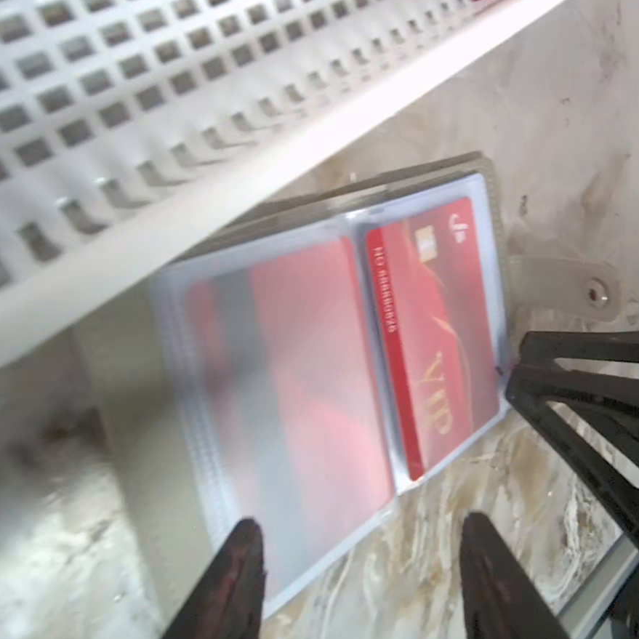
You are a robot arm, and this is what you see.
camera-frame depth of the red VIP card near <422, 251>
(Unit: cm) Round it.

18

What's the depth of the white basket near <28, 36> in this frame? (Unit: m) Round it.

0.11

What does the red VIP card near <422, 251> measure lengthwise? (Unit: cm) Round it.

9

